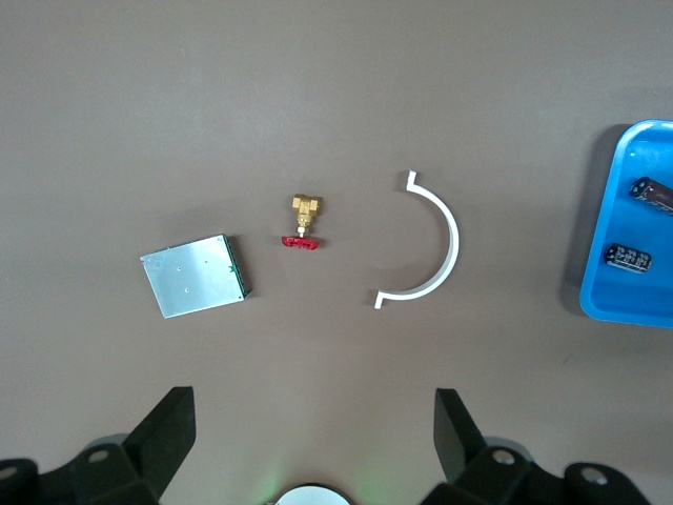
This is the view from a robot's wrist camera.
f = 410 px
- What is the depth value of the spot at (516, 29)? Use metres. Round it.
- Roughly 0.50 metres.
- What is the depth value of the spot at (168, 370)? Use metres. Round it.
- Roughly 0.66 metres.
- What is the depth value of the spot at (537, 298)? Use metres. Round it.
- Roughly 0.59 metres.
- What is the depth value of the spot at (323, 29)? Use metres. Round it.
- Roughly 0.52 metres.
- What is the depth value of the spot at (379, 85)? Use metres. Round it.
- Roughly 0.53 metres.
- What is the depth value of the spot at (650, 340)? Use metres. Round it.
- Roughly 0.59 metres.
